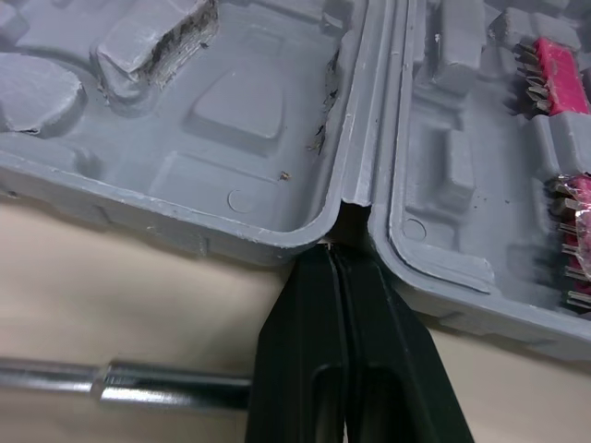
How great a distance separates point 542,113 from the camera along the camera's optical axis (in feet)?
0.442

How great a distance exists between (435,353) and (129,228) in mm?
75

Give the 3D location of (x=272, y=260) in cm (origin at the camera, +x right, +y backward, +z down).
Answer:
(-0.7, -8.8, 0.9)

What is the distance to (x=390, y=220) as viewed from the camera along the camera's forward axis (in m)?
0.083

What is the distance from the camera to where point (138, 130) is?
10.5cm

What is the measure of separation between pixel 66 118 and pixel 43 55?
25 millimetres

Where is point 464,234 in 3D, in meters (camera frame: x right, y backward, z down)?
(0.048, -0.107, 0.003)

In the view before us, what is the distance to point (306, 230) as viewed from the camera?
7.8 cm

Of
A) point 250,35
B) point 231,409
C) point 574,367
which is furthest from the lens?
point 250,35

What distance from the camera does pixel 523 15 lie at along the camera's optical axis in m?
0.164

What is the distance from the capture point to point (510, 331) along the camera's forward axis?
0.281 feet

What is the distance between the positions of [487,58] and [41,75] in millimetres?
162

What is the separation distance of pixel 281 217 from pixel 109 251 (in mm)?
45

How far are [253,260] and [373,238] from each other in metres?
0.030

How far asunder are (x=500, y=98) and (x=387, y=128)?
3.02 inches

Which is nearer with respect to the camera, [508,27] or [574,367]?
[574,367]

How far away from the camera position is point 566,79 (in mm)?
137

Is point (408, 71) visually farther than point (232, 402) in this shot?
Yes

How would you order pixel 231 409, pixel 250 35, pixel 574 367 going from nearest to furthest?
pixel 231 409 < pixel 574 367 < pixel 250 35

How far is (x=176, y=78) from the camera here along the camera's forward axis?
114 mm

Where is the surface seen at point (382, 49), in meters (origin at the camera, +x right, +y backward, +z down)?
(0.026, -0.113, -0.054)

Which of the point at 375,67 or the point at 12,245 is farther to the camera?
the point at 375,67

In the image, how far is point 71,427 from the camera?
2.76 inches
